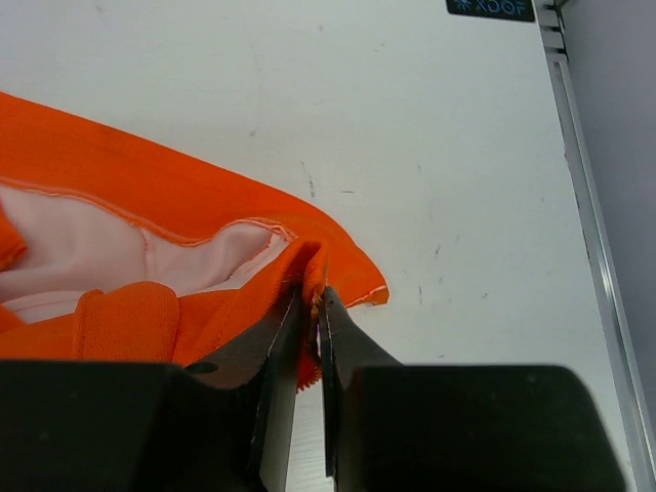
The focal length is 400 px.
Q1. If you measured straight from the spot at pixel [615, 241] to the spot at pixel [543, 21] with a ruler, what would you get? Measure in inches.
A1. about 10.7 inches

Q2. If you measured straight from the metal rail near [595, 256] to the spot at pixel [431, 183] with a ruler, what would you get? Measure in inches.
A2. about 7.8 inches

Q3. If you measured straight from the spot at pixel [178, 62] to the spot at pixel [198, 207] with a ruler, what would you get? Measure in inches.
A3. about 5.2 inches

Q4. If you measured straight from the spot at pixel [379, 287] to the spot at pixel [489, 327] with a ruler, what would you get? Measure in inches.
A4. about 4.4 inches

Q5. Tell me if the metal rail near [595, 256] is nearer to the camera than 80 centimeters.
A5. yes

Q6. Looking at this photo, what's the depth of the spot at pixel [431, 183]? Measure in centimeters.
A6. about 37.9 centimeters

